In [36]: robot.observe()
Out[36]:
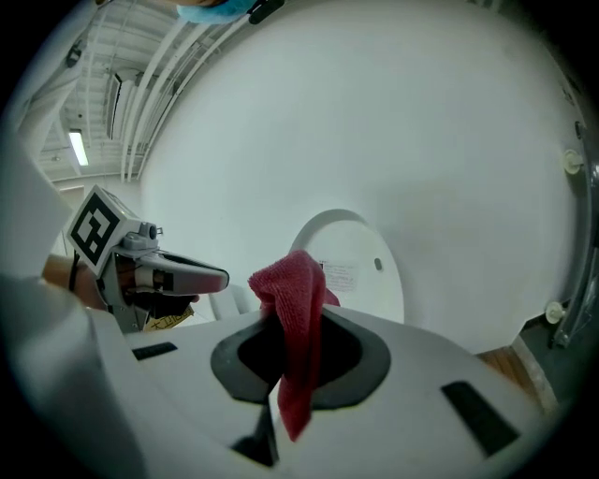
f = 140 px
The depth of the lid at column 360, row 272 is 44.4 cm.
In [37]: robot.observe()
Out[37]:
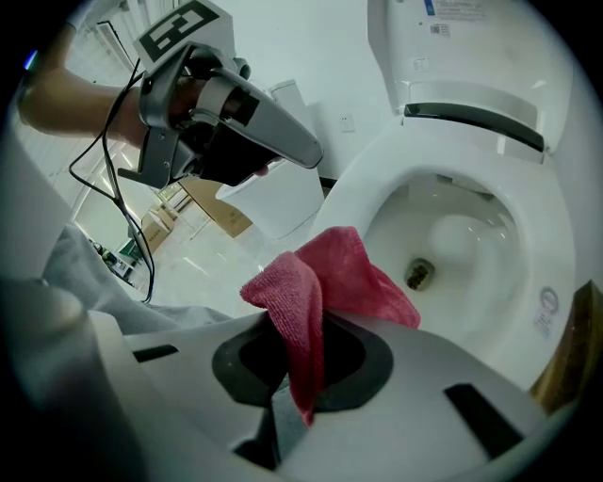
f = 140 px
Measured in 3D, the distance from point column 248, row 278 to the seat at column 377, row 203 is 81.9 cm.
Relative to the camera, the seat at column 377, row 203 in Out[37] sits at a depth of 18.4 cm.
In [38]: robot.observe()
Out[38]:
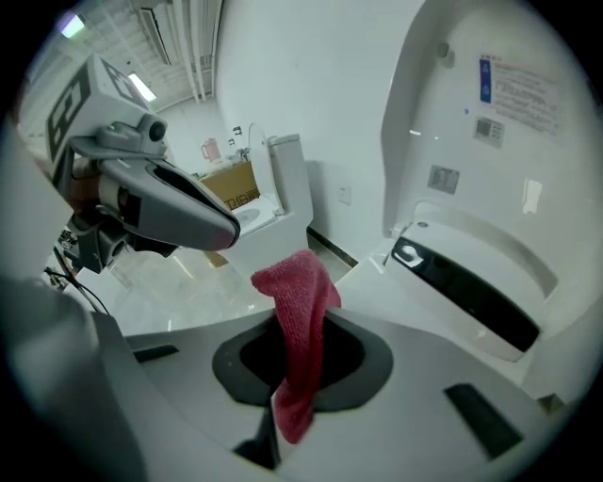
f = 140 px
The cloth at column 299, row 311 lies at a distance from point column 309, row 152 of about 79.3 cm.
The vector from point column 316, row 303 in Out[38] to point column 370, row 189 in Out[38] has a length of 52.2 cm.
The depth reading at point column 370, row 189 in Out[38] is 49.0 cm.
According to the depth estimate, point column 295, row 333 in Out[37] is 6.9 cm from the camera.
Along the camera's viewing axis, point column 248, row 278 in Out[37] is 81.2 cm out.
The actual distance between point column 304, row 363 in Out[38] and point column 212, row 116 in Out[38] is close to 466.5 cm.
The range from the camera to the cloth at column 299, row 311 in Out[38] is 7.2 cm.
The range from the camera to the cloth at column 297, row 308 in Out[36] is 7.4 cm.
